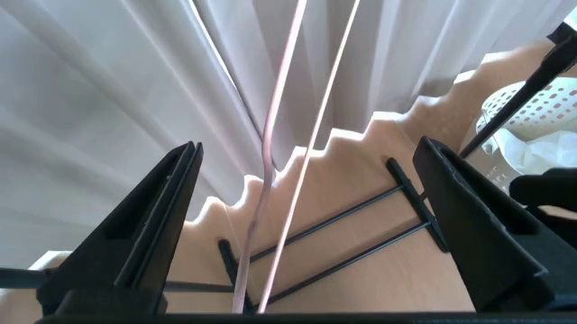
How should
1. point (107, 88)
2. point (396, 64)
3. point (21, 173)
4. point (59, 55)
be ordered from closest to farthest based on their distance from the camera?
point (59, 55) < point (107, 88) < point (21, 173) < point (396, 64)

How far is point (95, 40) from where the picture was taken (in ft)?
1.667

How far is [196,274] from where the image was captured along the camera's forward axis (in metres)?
1.168

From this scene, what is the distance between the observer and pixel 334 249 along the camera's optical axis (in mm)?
1134

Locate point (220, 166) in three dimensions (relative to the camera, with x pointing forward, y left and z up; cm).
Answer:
(101.8, 22.5, -2.0)

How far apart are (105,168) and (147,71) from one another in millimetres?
348

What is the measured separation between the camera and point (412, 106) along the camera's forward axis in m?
1.291

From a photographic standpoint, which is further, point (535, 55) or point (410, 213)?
point (535, 55)

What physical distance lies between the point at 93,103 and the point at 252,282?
0.814 meters

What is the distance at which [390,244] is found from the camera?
1.111 meters

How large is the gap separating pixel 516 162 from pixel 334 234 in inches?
28.42

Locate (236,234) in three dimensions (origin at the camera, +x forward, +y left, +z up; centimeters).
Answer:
(121.1, 20.2, -30.1)

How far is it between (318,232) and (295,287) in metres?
0.223

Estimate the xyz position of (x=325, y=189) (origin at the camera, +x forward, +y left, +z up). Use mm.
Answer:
(1241, -163, -119)

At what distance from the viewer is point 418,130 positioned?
128.7cm

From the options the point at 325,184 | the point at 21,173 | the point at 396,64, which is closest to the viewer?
the point at 21,173

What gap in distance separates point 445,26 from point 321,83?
0.447 meters

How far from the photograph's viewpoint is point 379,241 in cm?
112.3

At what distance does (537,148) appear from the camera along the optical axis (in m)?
1.051

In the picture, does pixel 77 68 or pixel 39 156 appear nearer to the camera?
pixel 77 68

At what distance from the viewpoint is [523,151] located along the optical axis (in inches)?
42.94

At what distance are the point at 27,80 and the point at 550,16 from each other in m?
1.743

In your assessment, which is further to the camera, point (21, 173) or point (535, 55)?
point (535, 55)
